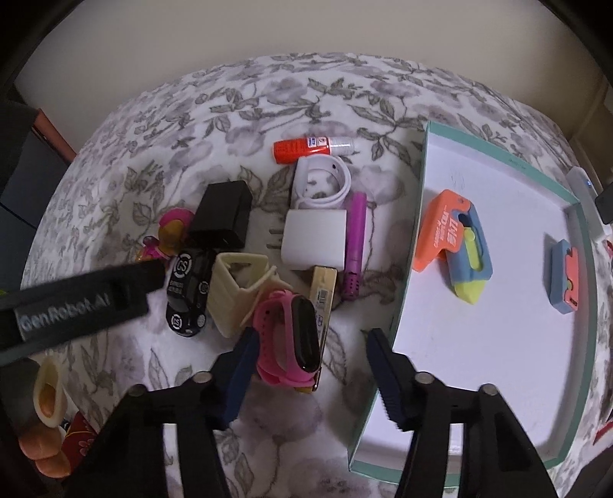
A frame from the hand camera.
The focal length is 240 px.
> Can you tell me whether the spot at pixel column 176, row 130 or the spot at pixel column 245, row 465 is closer to the camera?
1. the spot at pixel column 245, row 465
2. the spot at pixel column 176, row 130
1. the spot at pixel column 245, row 465
> quick check: the spot at pixel column 136, row 152 or the spot at pixel column 476, row 365 closer to cam?
1. the spot at pixel column 476, row 365
2. the spot at pixel column 136, row 152
1. the spot at pixel column 476, row 365
> I'd like the distance from the camera to the spot at pixel column 294, row 295.
1. 3.9 centimeters
2. 13.4 centimeters
3. 7.2 centimeters
2. 13.4 centimeters
> depth check: the spot at pixel column 466, row 400 vs the spot at pixel column 486, row 174, which is farther
1. the spot at pixel column 486, row 174
2. the spot at pixel column 466, row 400
1. the spot at pixel column 486, row 174
